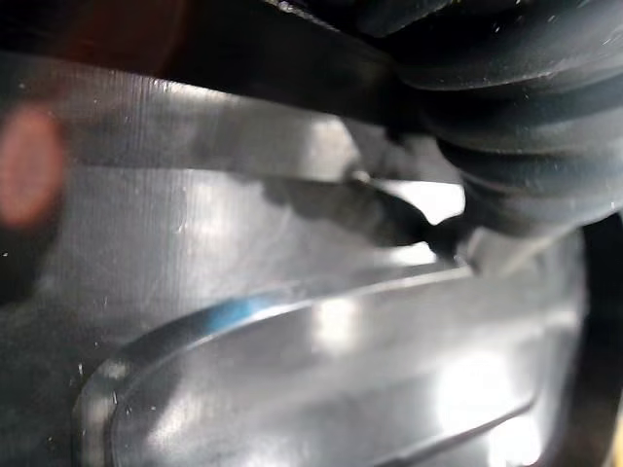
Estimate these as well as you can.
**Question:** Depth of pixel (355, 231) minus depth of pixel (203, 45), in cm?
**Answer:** Around 3.9 centimeters, I think.

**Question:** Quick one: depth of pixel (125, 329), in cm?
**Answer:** Close to 7.1 centimeters.

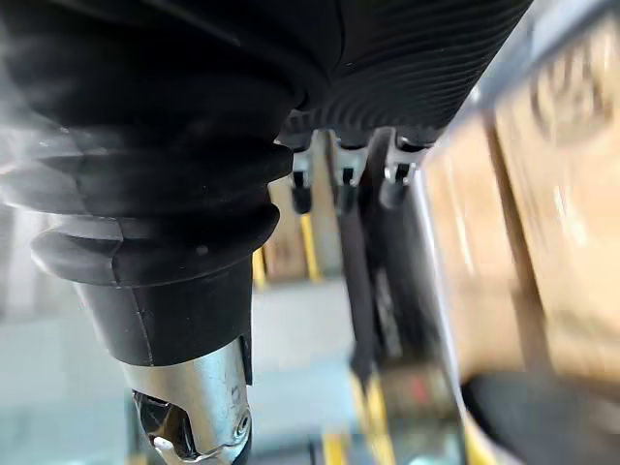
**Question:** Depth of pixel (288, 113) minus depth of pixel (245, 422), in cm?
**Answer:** Around -3.5 centimeters, I think.

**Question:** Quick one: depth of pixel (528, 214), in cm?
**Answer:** Close to 27.0 centimeters.

